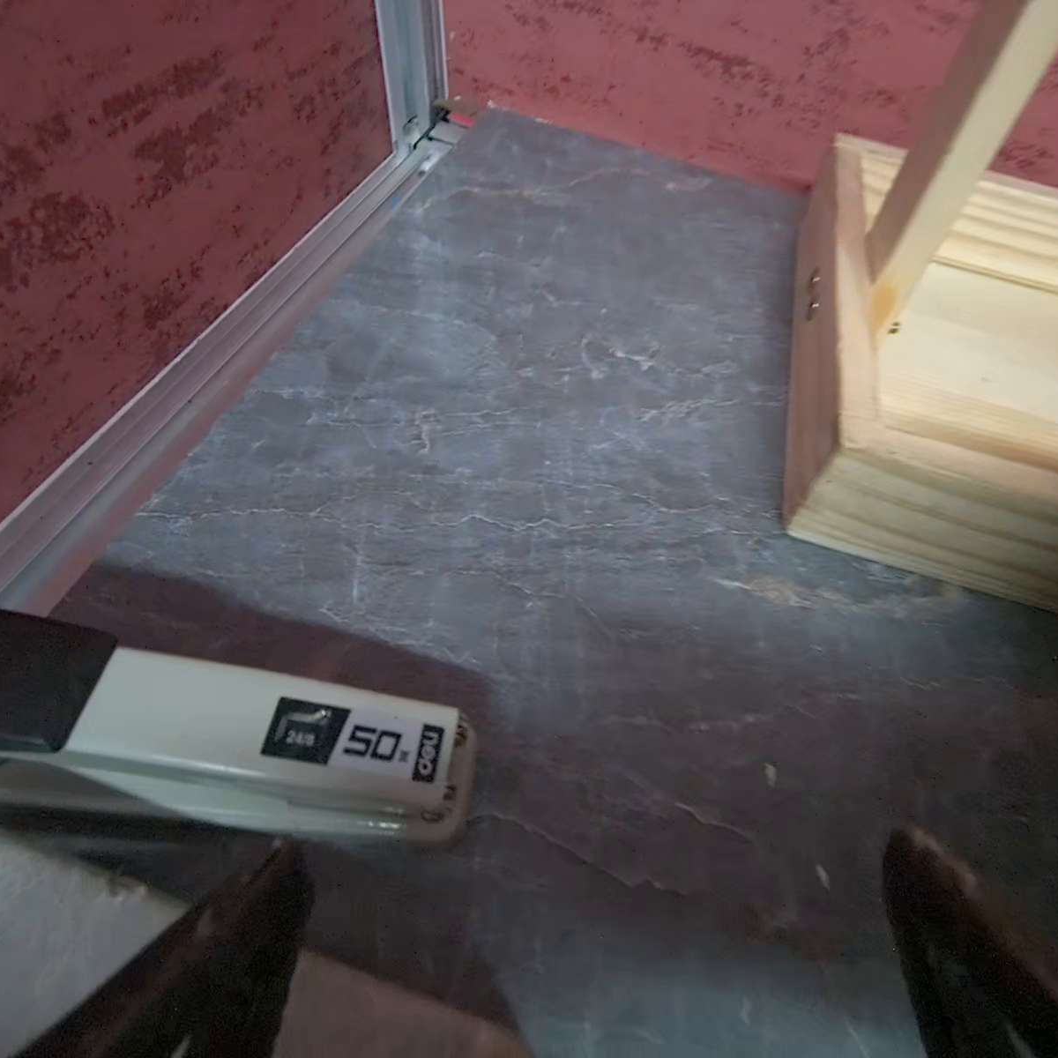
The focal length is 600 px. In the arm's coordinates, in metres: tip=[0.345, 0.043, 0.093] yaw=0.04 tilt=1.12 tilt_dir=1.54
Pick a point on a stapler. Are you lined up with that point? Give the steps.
Stapler: at (271, 742)
Going straight down, the gripper lands at: (555, 918)
Error right in the image ≈ -0.071 m
Error up in the image ≈ 0.028 m
Image right, in the arm's axes = (cos(yaw), sin(yaw)) = (cos(0.04), sin(0.04)) = (0.999, 0.040)
Image up, in the arm's axes = (-sin(yaw), cos(yaw)) = (-0.040, 0.999)
Move = error right · image right + error up · image up = -0.071 · (0.999, 0.040) + 0.028 · (-0.040, 0.999) = (-0.072, 0.025) m
Goal = tip + move = (0.345, 0.043) + (-0.072, 0.025) = (0.273, 0.068) m
Distance to move = √((-0.072)² + 0.025²) = 0.076 m
Lined up (within 0.02 m)? 0.076 ≥ 0.02, so no
